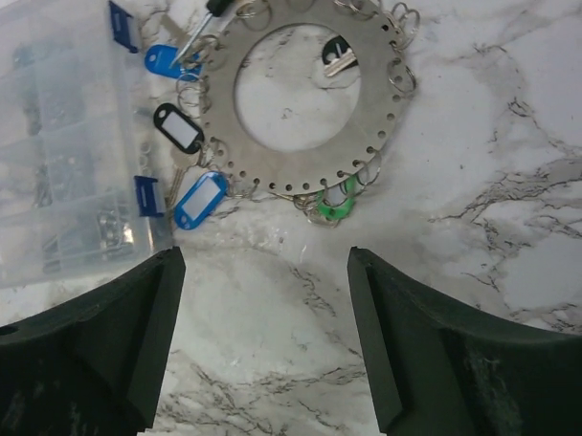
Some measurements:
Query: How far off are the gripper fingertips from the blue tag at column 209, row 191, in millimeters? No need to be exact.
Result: approximately 125 millimeters
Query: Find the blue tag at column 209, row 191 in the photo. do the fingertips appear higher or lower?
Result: lower
